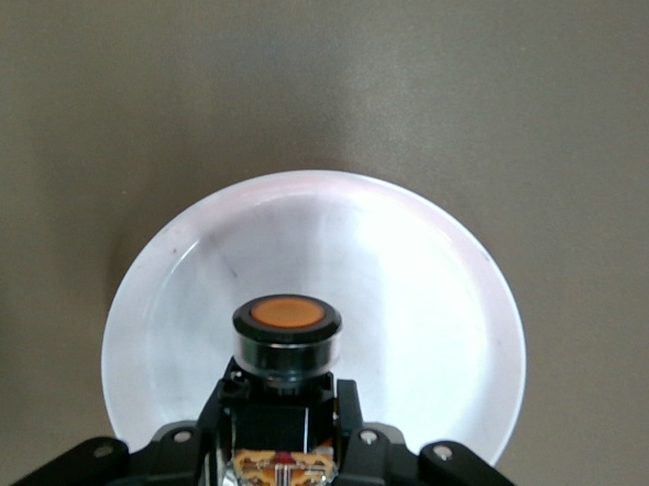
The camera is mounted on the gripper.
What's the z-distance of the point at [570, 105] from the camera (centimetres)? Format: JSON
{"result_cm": 18.3}

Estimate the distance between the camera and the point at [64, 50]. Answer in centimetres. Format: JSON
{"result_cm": 17.1}

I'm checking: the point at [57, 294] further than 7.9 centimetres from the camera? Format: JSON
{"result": true}

